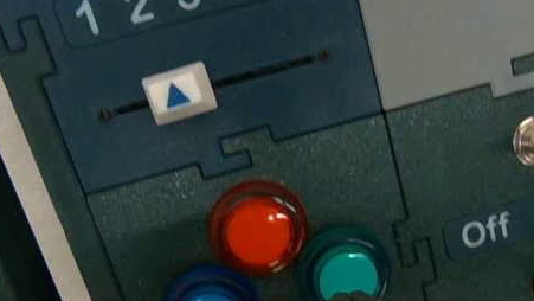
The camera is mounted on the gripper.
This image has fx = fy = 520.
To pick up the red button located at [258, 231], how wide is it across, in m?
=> 0.032 metres.
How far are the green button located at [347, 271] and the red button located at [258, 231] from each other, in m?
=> 0.032 metres.
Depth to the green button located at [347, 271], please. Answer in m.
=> 0.170 metres.
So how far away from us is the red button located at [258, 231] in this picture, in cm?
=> 16.2 centimetres.
